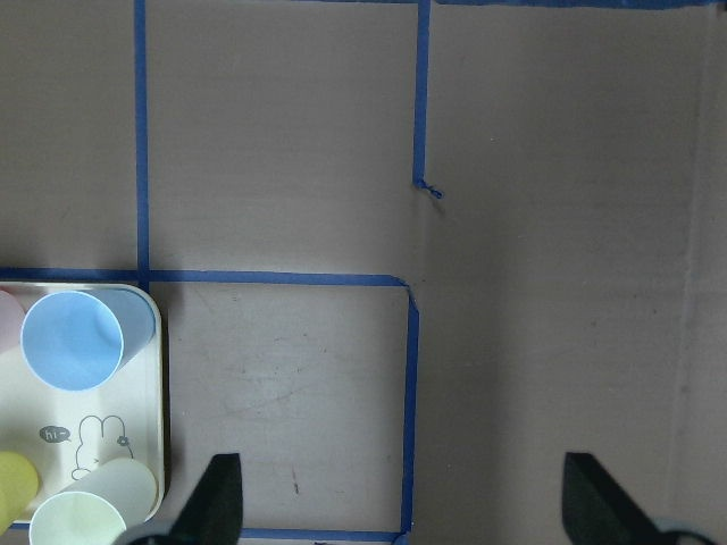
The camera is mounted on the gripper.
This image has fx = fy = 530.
Checking: how far is the surface at column 521, row 330 from my camera right now? Answer in millimetres. Leave out the unit.
=> 467
Give the 3D distance separating the surface at column 490, row 447 and the surface at column 521, row 330. Answer in millimetres. Leave out the unit.
=> 111
Under 840 millimeters from the camera, the surface at column 479, row 41?
=> yep
Distance of the surface at column 598, row 337 from camera < 200 millimeters?
=> nope
I need to know if the surface at column 470, row 284 is closer than 1000 millimeters to the camera.
=> yep
Estimate how far the surface at column 399, row 204 lies from the surface at column 479, row 41 in the physical scene. Answer in millimetres. Leave out the unit.
=> 152
what's the real distance the surface at column 470, row 284 to the surface at column 598, row 337
Answer in millimetres. Leave out the unit.
=> 123
